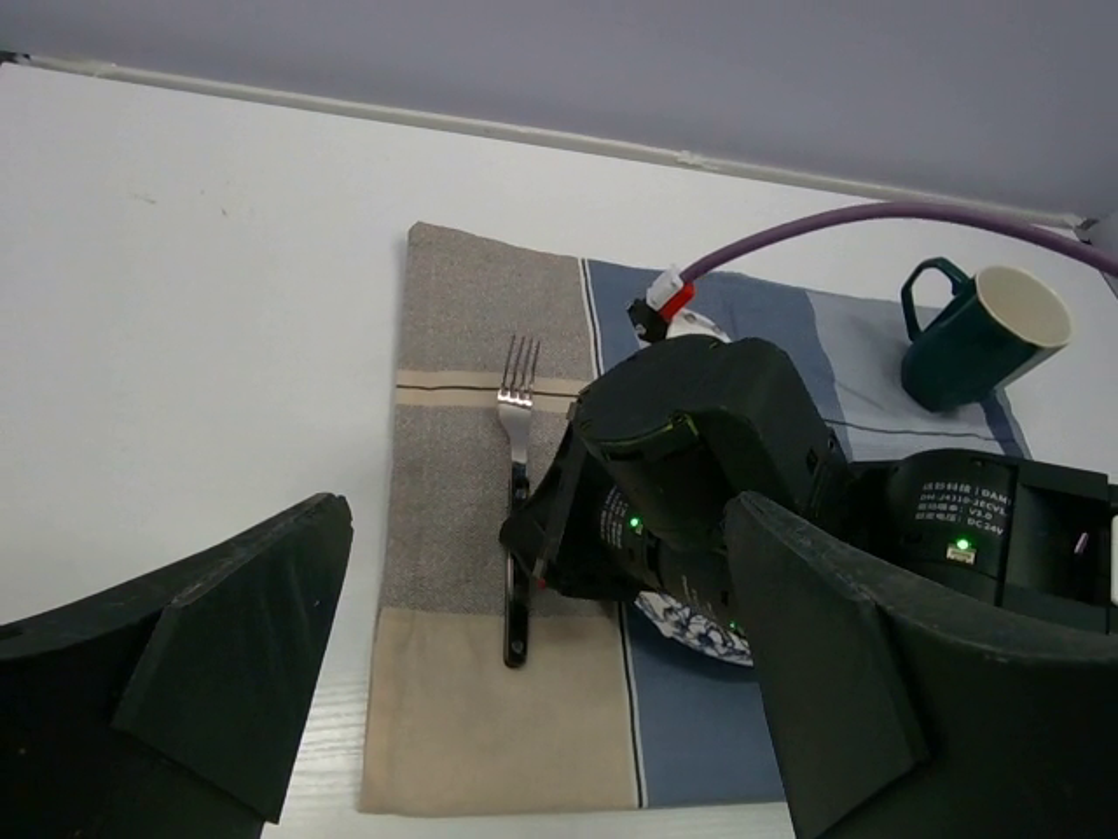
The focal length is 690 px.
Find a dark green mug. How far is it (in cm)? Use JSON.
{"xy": [1003, 322], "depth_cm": 50.6}
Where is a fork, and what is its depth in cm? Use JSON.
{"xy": [514, 394], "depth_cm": 48.8}
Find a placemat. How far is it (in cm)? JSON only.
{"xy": [615, 717], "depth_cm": 39.2}
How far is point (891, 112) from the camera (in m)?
0.694
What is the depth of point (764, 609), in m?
0.126
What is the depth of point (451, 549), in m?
0.419
